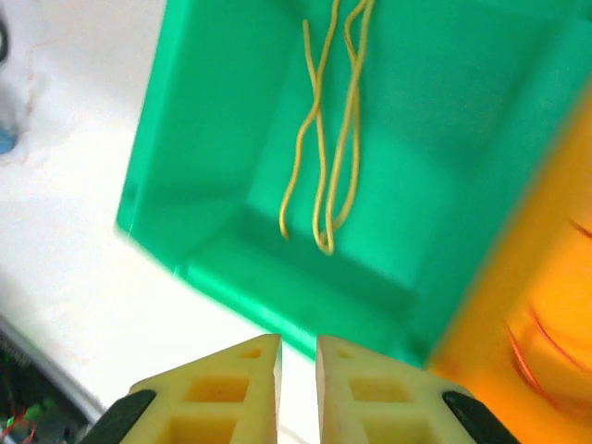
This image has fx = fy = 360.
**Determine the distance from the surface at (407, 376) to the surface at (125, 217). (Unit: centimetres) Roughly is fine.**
12 centimetres

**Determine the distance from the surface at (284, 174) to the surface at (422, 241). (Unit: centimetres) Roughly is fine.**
8 centimetres

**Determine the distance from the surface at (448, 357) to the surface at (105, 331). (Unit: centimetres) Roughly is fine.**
24 centimetres

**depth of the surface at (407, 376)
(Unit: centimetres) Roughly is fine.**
7 centimetres

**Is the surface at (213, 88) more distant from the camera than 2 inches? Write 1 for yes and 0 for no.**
1

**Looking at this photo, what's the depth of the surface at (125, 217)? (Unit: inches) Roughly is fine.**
6 inches

